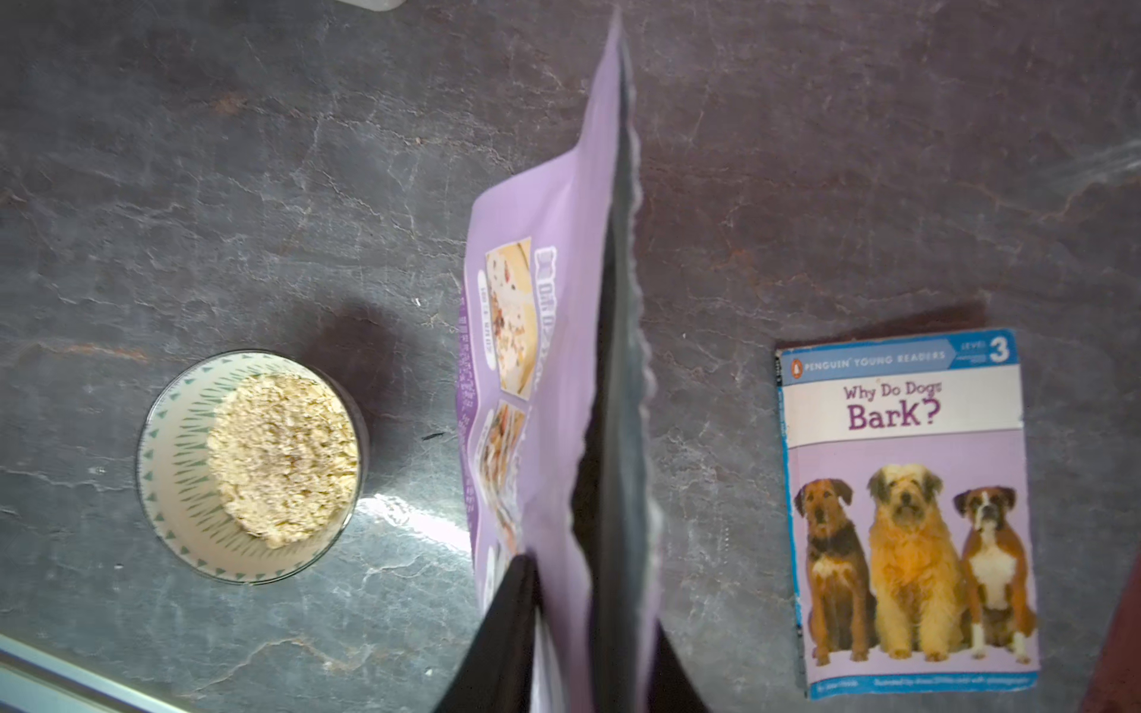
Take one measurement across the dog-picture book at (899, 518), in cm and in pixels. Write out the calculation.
Physical size ≈ 15.4 cm
Edges: (790, 527), (1028, 508)
Size in the image = √((1028 − 790)² + (527 − 508)²) = 239 px
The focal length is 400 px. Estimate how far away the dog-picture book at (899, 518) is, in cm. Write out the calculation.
Depth = focal length × physical size / size in the image = 400 × 15.4 / 239 = 25.8 cm
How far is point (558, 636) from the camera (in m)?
0.079
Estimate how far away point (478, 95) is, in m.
0.276
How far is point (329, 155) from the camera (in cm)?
27.3
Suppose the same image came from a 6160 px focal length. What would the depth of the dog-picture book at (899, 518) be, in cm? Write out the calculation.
Depth = focal length × physical size / size in the image = 6160 × 15.4 / 239 = 396.9 cm
